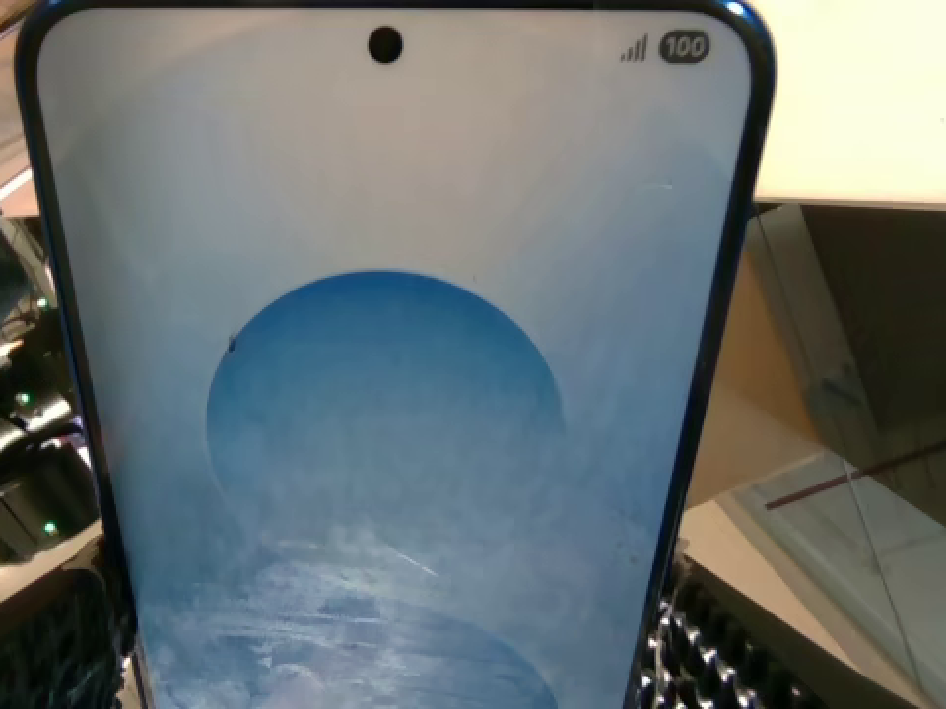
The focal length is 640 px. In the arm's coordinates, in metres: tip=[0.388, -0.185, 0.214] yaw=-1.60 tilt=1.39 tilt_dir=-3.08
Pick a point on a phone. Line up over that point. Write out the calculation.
Phone: at (395, 203)
Going straight down, the gripper lands at: (387, 581)
Error right in the picture ≈ 0.027 m
Error up in the picture ≈ 0.012 m
Picture right, in the arm's axes = (cos(yaw), sin(yaw)) = (cos(-1.60), sin(-1.60)) = (-0.029, -1.000)
Picture up, in the arm's axes = (-sin(yaw), cos(yaw)) = (1.000, -0.029)
Move = error right · picture right + error up · picture up = 0.027 · (-0.029, -1.000) + 0.012 · (1.000, -0.029) = (0.011, -0.027) m
Goal = tip + move = (0.388, -0.185) + (0.011, -0.027) = (0.399, -0.212) m
Length of the move = √(0.011² + (-0.027)²) = 0.029 m
Lined up before the move (within 0.02 m)? 0.029 ≥ 0.02, so no
